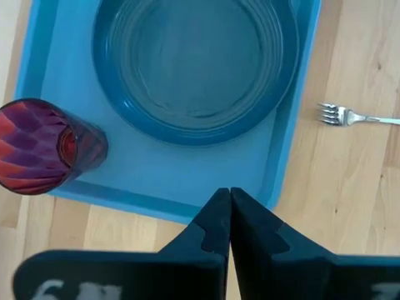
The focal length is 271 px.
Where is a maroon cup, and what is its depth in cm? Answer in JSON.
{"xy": [29, 146], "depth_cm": 29.2}
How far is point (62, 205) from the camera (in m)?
0.364
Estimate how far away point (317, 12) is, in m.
0.338
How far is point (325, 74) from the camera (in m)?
0.356
